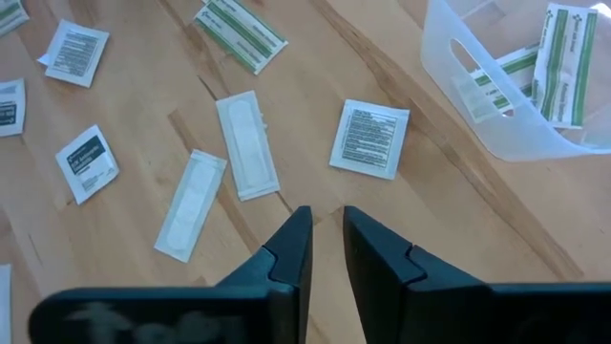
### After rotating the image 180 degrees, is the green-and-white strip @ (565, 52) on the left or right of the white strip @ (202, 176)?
Left

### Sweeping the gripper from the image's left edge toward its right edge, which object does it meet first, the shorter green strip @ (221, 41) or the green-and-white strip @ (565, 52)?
The shorter green strip

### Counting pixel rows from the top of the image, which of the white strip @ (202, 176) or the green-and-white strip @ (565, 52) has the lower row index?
The green-and-white strip

